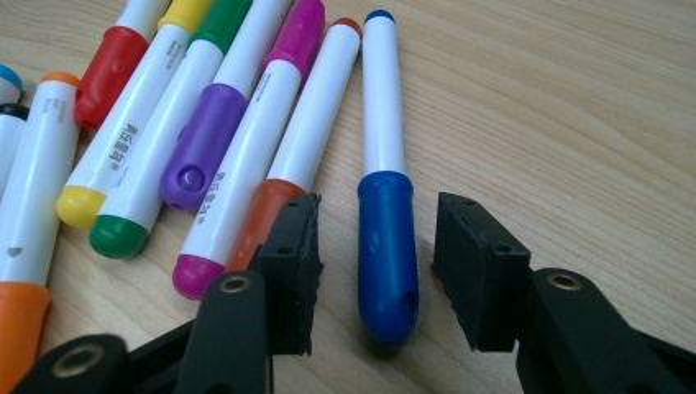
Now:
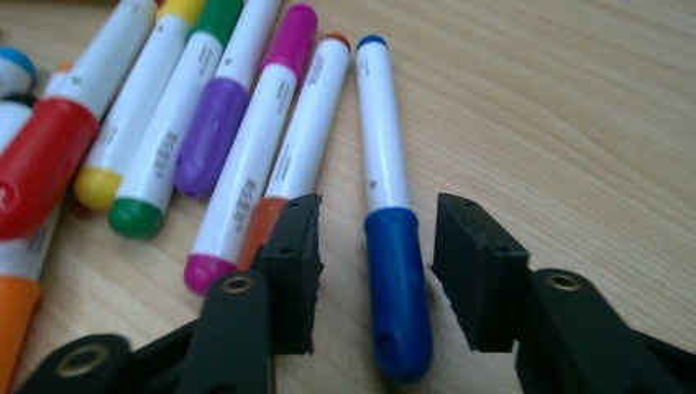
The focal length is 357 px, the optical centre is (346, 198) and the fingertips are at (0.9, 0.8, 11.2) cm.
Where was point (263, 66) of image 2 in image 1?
[265, 65]
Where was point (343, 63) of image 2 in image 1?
[351, 49]
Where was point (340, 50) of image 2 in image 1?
[348, 34]
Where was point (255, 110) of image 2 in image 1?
[252, 116]
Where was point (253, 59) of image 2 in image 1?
[255, 63]
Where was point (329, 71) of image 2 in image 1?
[334, 56]
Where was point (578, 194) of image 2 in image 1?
[620, 202]
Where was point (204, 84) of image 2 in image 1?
[199, 94]
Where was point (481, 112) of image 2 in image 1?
[507, 114]
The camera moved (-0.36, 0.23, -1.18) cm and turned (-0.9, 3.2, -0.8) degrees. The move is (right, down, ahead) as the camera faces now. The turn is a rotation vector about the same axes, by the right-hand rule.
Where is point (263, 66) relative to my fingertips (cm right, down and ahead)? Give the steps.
Match in image 1: (265, 65)
Lens distortion: small
Without the rotation = (265, 65) rotated by (0.9, -3.2, 0.8) degrees = (245, 55)
Shift in x = 245 - 263 = -18 px
Pixels from centre = 245 - 346 = -101 px
Depth = (focal length * move right - pixels from centre * move ahead) / shift = (357 * (-0.36) - (-101) * (-1.18)) / (-18) = (-128.52 - 119.18) / (-18) = -247.7 / (-18) = 13.8 cm
Right of the camera = (x - centre x) * depth / focal length = (263 - 346) * 13.8 / 357 = -3.2 cm
Down from the camera = (y - centre y) * depth / focal length = (66 - 198) * 13.8 / 357 = -5.1 cm
From the fingertips = (right, down, depth) - fingertips = (-3.2, -5.1, 13.8) - (0.9, 0.8, 11.2) = (-4.1, -5.9, 2.6) cm
Between the fingers? no
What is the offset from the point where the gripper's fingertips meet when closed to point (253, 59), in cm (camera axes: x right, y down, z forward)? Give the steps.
Match in image 1: (255, 63)
Lens distortion: small
Without the rotation = (255, 63) rotated by (0.9, -3.2, 0.8) degrees = (235, 53)
Shift in x = 235 - 253 = -18 px
Pixels from centre = 235 - 346 = -111 px
Depth = (focal length * move right - pixels from centre * move ahead) / shift = (357 * (-0.36) - (-111) * (-1.18)) / (-18) = (-128.52 - 130.98) / (-18) = -259.5 / (-18) = 14.4 cm
Right of the camera = (x - centre x) * depth / focal length = (253 - 346) * 14.4 / 357 = -3.8 cm
Down from the camera = (y - centre y) * depth / focal length = (59 - 198) * 14.4 / 357 = -5.6 cm
From the fingertips = (right, down, depth) - fingertips = (-3.8, -5.6, 14.4) - (0.9, 0.8, 11.2) = (-4.7, -6.4, 3.2) cm
Between the fingers? no
